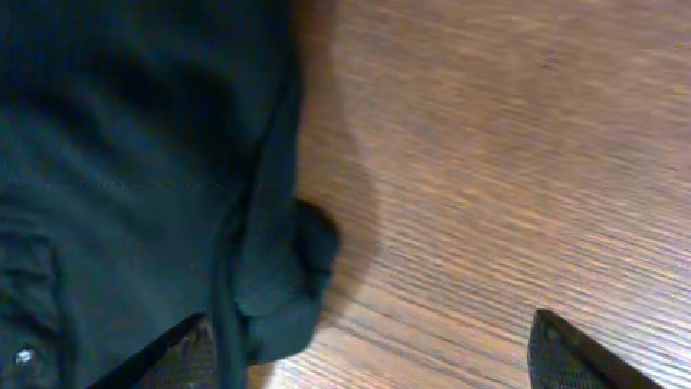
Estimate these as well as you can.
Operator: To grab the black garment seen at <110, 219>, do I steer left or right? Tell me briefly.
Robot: Confirmed: left.
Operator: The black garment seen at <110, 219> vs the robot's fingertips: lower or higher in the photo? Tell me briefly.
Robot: The black garment seen at <110, 219> is higher in the photo.
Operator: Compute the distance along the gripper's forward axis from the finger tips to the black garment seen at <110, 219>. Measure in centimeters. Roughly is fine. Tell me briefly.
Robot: Approx. 7 centimeters.
